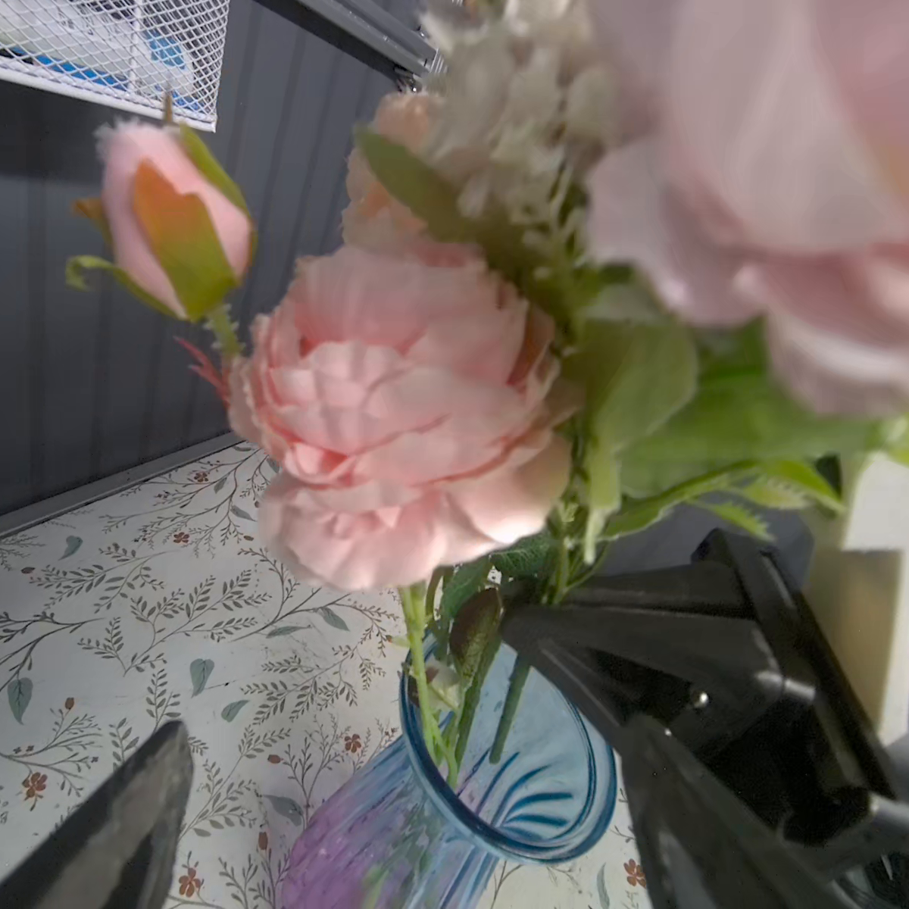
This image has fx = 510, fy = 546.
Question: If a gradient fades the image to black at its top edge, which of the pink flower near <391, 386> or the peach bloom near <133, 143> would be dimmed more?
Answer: the peach bloom

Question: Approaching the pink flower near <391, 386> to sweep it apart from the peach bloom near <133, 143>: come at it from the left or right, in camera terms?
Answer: left

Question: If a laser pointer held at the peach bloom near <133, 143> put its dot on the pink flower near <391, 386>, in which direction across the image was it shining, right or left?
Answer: right

